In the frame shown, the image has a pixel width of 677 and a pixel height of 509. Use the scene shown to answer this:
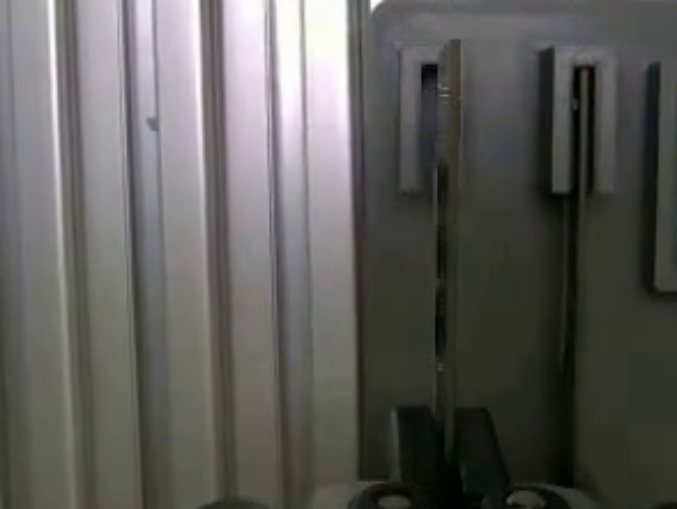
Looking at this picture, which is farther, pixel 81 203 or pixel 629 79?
pixel 81 203

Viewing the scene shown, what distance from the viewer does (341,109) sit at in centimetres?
24.2

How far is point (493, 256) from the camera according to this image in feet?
0.78

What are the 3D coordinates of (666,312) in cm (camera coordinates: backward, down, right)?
(-23.7, 1.5, 8.6)

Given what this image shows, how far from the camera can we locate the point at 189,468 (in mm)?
259

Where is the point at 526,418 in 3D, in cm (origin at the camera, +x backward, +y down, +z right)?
(-24.3, 4.3, 5.0)

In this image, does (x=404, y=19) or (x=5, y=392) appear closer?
(x=404, y=19)

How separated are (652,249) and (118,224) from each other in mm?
142

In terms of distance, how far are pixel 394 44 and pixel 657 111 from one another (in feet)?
0.22

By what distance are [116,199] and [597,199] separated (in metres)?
0.13

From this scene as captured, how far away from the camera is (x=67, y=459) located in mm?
261

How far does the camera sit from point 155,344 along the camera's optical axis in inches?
10.10

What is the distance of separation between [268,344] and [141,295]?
0.124 ft

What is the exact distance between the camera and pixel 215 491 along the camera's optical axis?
26.0 centimetres

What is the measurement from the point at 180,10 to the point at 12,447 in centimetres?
13.1

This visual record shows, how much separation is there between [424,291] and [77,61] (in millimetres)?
113

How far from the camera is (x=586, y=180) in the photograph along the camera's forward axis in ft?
0.70

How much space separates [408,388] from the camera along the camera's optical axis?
0.24 metres

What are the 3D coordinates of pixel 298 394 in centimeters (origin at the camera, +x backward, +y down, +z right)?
(-25.5, 3.8, -1.1)

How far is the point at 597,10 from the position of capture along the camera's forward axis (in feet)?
0.75
